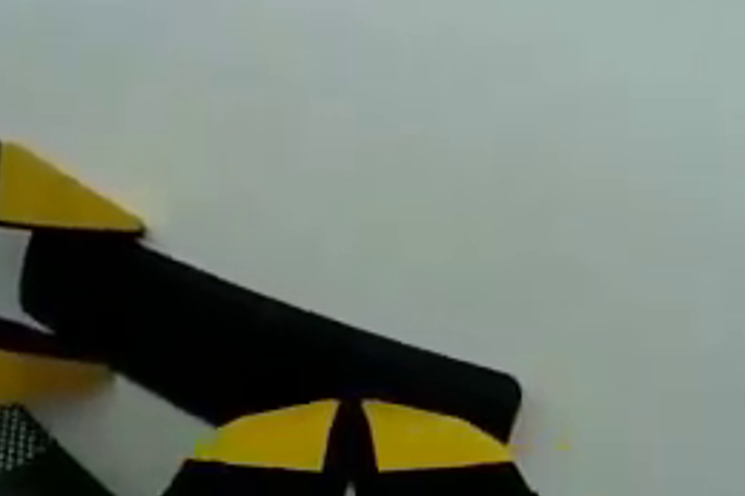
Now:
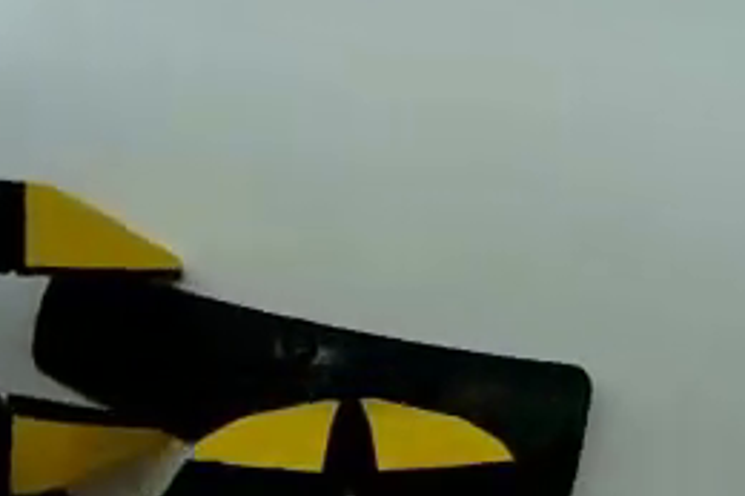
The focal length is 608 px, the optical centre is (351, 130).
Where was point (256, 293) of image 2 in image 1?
[217, 262]
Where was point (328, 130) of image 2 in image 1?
[308, 109]
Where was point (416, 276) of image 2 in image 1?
[369, 277]
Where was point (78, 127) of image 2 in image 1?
[78, 64]
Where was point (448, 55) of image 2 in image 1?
[442, 49]
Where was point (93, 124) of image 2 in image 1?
[91, 64]
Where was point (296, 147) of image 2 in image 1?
[275, 121]
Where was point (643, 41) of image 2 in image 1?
[654, 70]
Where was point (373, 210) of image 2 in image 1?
[339, 201]
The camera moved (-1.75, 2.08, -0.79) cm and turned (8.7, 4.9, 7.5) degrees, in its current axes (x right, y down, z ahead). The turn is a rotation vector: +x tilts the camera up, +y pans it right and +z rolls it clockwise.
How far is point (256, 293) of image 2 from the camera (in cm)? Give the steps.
Match in image 1: (217, 262)
Lens distortion: small
With the camera's turn undone = (217, 262) rotated by (-8.7, -4.9, -7.5) degrees = (179, 388)
Shift in y = 388 - 293 = 95 px
Pixels from centre = 388 - 130 = 258 px
Depth = (focal length · move down - pixels from centre · move ahead) / shift = (608 · 2.08 - 258 · (-0.79)) / 95 = (1264.64 - (-203.82)) / 95 = 1468.46 / 95 = 15.5 cm
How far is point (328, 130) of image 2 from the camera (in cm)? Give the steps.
Match in image 1: (308, 109)
Lens distortion: small
With the camera's turn undone = (308, 109) rotated by (-8.7, -4.9, -7.5) degrees = (259, 211)
Shift in y = 211 - 130 = 81 px
Pixels from centre = 211 - 130 = 81 px
Depth = (focal length · move down - pixels from centre · move ahead) / shift = (608 · 2.08 - 81 · (-0.79)) / 81 = (1264.64 - (-63.99)) / 81 = 1328.63 / 81 = 16.4 cm
